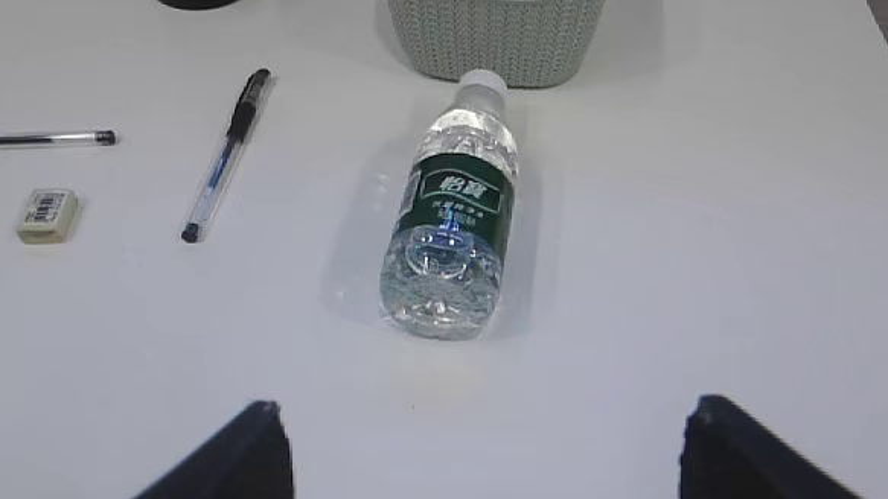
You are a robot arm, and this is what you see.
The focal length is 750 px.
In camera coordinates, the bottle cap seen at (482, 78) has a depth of 45.7cm.
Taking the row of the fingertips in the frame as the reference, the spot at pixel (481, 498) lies below it.
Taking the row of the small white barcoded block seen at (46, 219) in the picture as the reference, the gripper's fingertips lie below it.
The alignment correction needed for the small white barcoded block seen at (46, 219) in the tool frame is 23.4cm left and 7.6cm down.
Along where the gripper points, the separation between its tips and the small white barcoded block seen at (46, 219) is 29.3cm.
